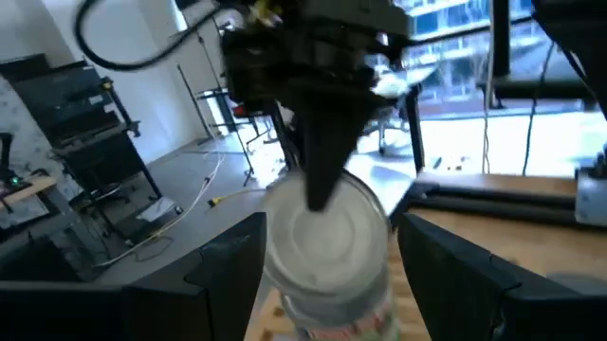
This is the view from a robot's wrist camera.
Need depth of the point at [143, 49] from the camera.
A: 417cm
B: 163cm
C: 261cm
A
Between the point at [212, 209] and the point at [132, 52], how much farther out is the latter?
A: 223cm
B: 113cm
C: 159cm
B
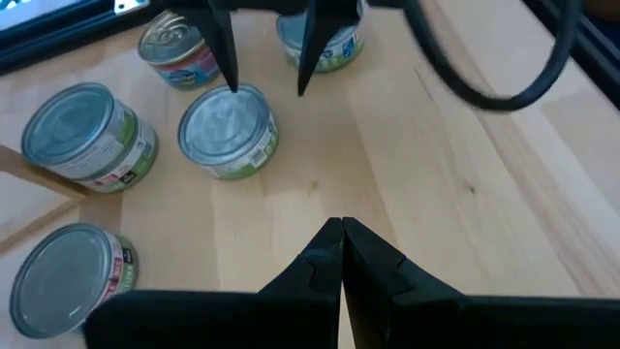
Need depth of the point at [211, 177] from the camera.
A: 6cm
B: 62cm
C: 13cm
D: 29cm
D
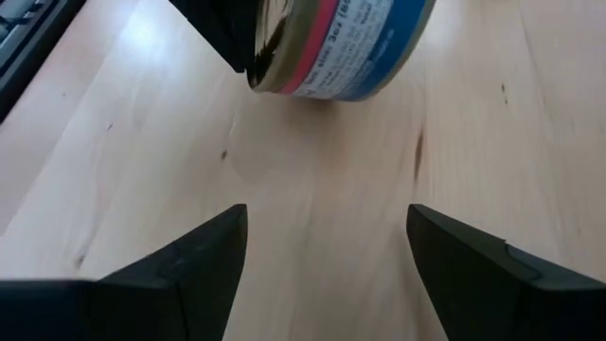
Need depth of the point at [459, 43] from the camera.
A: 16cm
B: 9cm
A
